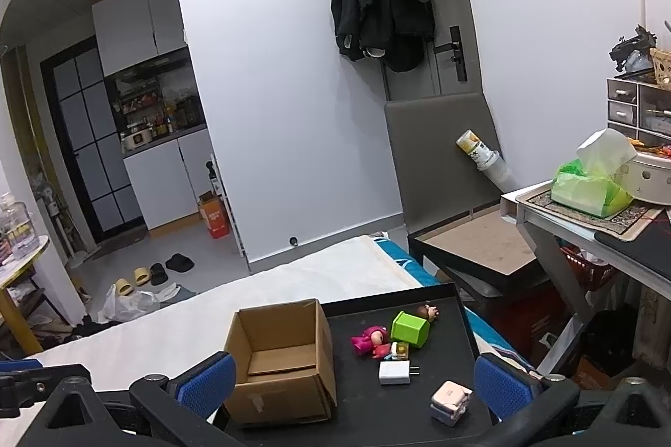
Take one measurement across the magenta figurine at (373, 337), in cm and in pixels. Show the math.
Actual size ≈ 6.4 cm
Opposite edges: (354, 348), (386, 330)
Apparent size = √((386 − 354)² + (348 − 330)²) = 37 px
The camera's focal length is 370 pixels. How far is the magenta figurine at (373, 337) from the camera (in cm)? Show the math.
Distance = focal length × actual size / apparent size = 370 × 6.4 / 37 = 64.0 cm
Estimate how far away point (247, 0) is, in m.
1.358
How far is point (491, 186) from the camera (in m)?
1.138
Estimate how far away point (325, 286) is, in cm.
86.6
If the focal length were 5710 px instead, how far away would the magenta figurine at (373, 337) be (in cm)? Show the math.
Distance = focal length × actual size / apparent size = 5710 × 6.4 / 37 = 987.7 cm
